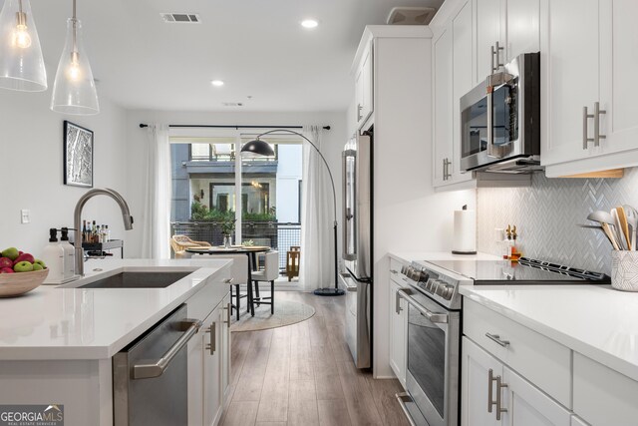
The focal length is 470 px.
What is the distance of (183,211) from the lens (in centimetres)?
703

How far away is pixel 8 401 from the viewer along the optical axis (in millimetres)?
1014

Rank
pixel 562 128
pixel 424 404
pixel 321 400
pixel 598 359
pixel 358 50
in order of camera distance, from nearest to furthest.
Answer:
pixel 598 359, pixel 562 128, pixel 424 404, pixel 321 400, pixel 358 50

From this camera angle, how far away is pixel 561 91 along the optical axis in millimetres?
1730

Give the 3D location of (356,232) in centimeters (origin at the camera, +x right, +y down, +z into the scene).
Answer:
(27, 14, 336)

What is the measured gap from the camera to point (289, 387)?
3.15 metres

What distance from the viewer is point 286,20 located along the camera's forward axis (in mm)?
3635

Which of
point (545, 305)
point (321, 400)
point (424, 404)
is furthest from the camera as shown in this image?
point (321, 400)

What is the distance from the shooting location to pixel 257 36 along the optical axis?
397 cm

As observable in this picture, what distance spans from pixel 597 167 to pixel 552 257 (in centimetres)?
97

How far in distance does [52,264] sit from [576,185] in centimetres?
226

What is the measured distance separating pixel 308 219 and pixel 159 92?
2643 millimetres

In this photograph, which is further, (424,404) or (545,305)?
(424,404)

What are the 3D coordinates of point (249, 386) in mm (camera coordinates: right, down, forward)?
(-465, 1163, 3154)

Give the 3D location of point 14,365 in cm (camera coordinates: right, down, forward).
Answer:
(-66, 33, 101)

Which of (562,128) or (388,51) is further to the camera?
(388,51)

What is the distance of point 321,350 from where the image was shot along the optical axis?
3984 millimetres

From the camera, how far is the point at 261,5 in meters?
3.36

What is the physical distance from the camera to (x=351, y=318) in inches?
146

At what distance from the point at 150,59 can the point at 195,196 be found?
2.79m

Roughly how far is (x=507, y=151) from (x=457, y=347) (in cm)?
86

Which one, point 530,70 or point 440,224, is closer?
point 530,70

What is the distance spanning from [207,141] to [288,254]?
2.09 metres
